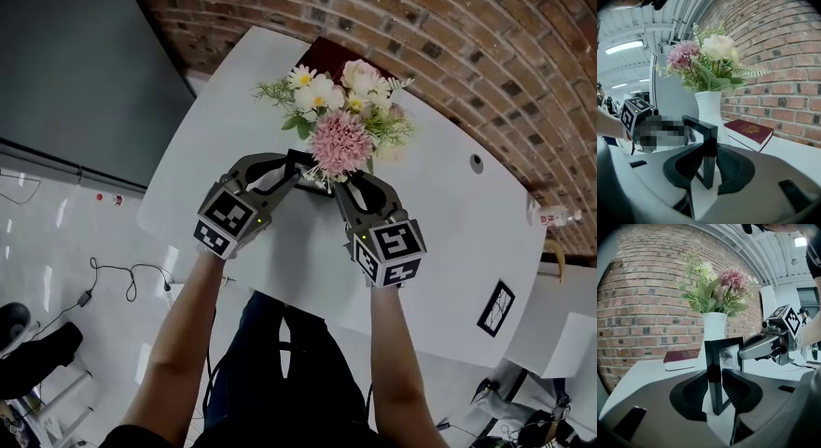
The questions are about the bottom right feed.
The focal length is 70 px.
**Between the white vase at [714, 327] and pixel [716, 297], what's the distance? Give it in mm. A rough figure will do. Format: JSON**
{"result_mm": 61}

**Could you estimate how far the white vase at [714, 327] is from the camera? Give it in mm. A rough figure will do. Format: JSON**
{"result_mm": 135}

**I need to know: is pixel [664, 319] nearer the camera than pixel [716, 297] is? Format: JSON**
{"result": false}

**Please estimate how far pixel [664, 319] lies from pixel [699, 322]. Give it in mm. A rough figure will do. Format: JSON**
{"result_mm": 225}

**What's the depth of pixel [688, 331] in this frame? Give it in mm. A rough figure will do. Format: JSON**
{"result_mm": 434}

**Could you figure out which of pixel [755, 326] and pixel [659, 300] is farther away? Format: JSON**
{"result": "pixel [755, 326]"}

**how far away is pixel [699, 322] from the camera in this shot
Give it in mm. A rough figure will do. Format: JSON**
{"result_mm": 467}

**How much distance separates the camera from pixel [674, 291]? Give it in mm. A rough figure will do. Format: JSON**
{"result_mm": 357}

